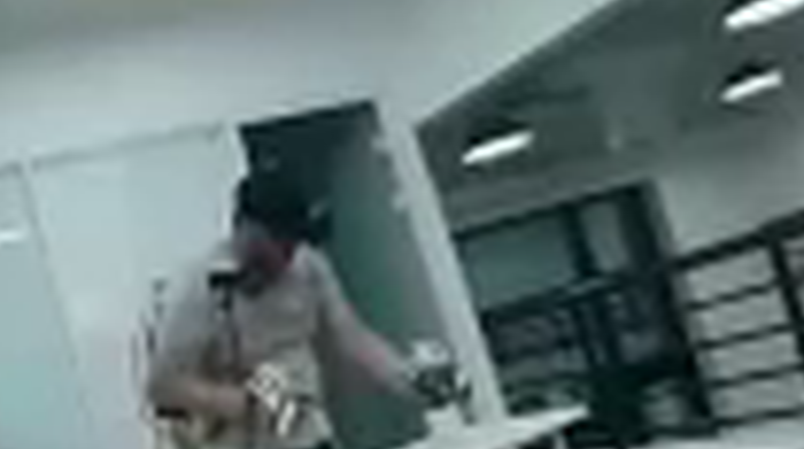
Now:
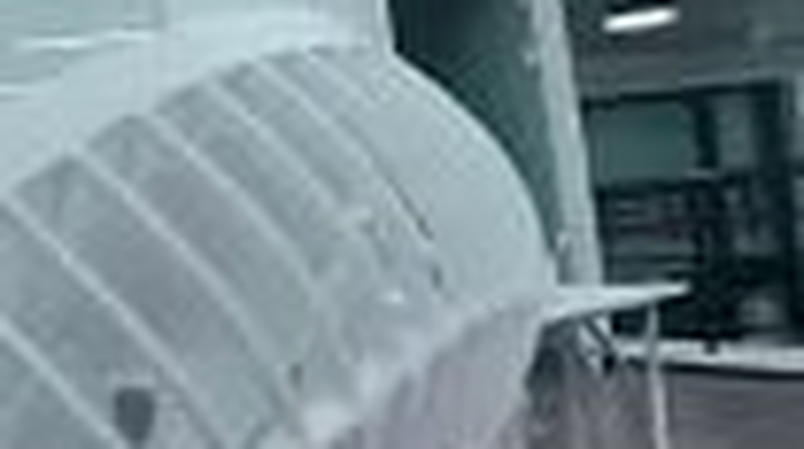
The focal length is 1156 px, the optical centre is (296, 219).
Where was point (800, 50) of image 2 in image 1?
[655, 151]
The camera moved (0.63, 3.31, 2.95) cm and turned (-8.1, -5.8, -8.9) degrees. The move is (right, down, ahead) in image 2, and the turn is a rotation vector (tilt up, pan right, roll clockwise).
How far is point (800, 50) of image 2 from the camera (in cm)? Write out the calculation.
Match in image 1: (655, 151)
Lens distortion: too large to triangulate
Depth by eye ≈ 563.6 cm
